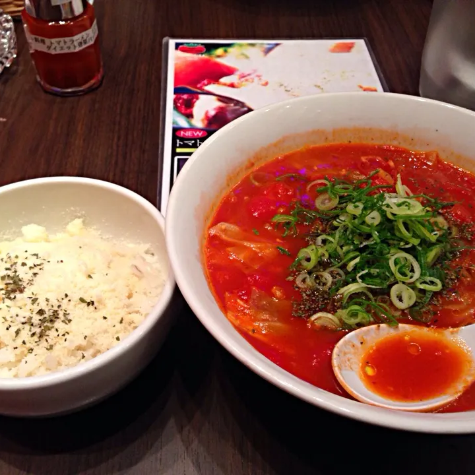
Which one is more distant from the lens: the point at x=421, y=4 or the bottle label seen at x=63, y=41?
The point at x=421, y=4
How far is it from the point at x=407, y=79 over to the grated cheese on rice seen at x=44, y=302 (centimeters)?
32.4 centimetres
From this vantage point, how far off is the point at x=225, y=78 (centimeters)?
53.8 centimetres
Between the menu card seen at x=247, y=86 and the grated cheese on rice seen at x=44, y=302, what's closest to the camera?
The grated cheese on rice
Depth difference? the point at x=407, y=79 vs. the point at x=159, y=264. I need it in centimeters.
16.9 centimetres
